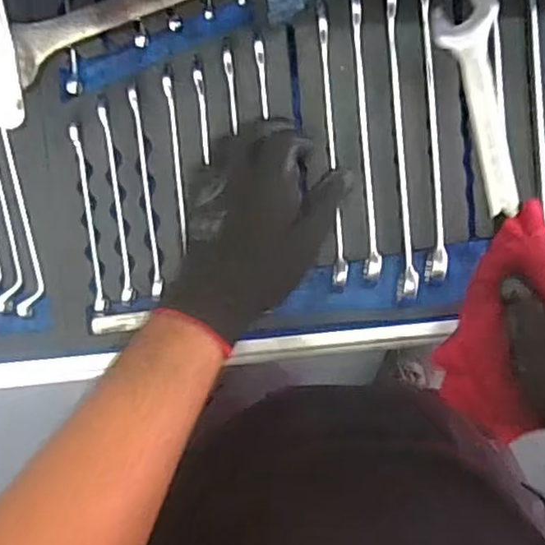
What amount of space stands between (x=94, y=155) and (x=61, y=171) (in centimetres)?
2.8

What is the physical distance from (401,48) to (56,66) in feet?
0.901

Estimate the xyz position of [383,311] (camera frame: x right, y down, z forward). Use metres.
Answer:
(0.097, 0.033, 0.540)

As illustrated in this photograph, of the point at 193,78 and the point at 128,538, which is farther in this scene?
the point at 193,78

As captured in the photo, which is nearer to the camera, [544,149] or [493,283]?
[493,283]

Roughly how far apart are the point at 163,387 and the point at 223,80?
0.262 m

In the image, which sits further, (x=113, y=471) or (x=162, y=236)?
(x=162, y=236)

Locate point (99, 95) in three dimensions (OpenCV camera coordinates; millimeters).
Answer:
(-133, -139, 531)

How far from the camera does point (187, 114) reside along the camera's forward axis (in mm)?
528

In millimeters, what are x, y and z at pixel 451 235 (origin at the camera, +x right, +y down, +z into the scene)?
(153, -31, 527)

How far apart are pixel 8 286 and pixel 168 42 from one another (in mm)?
234

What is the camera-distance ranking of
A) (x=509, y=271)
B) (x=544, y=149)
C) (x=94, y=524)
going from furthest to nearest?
1. (x=544, y=149)
2. (x=509, y=271)
3. (x=94, y=524)

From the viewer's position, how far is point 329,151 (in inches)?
20.68

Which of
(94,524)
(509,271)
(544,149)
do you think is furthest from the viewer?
(544,149)

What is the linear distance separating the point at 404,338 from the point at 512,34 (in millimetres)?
272

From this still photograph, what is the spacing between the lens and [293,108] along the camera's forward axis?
528 mm

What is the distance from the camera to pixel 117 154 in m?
0.533

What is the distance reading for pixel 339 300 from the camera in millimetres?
543

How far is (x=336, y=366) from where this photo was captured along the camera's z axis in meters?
1.167

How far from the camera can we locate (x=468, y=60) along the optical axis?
0.442 metres

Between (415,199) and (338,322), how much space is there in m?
0.123

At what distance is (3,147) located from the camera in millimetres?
538

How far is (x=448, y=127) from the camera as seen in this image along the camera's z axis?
519 mm
